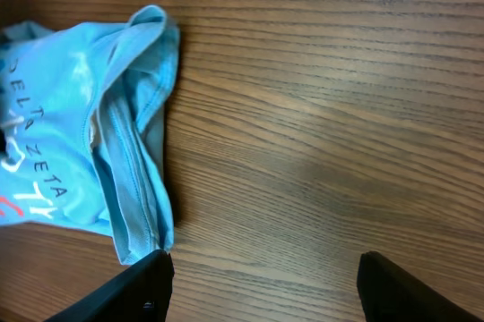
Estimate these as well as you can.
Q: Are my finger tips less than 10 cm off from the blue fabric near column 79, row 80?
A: no
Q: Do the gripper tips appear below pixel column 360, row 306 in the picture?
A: no
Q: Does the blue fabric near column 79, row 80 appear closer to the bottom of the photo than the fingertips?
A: no
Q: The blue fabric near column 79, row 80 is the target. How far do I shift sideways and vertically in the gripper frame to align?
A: left 15.9 cm, up 3.0 cm
